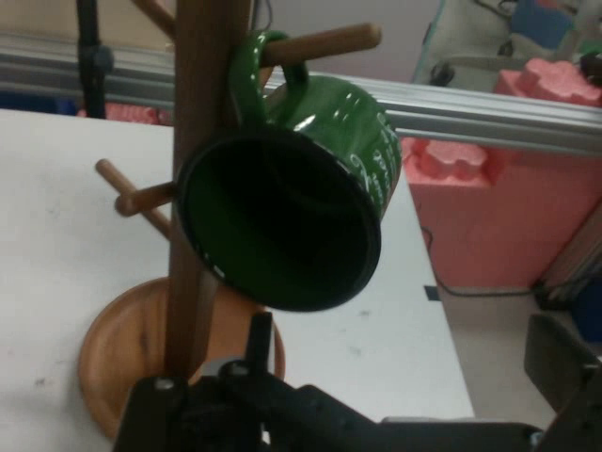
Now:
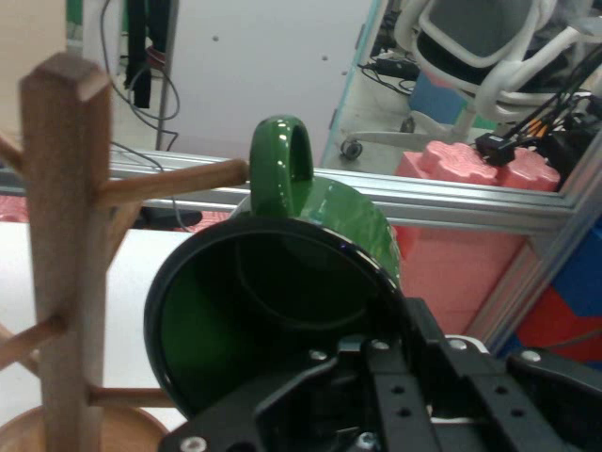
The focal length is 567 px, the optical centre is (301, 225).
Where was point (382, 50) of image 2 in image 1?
out of view
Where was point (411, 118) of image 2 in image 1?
[510, 41]
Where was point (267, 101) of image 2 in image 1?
[359, 15]
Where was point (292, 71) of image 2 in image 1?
out of view
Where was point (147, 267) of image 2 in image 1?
hidden
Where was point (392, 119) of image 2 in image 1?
[489, 43]
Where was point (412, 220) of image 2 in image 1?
[504, 141]
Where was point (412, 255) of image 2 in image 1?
[501, 180]
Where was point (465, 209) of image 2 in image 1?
[563, 131]
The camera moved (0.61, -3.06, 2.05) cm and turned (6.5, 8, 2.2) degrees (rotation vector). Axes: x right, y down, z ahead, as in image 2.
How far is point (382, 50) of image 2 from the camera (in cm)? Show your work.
In image 1: out of view, so can't triangulate
Depth ≈ 315.1 cm
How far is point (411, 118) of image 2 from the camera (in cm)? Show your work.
In image 1: (510, 41)
Lens distortion: small
Without the rotation = (510, 41) rotated by (-6.5, -8, -2.2) degrees = (414, 110)
Shift in y = 110 - 118 = -8 px, too small to triangulate
Depth ≈ 241.1 cm
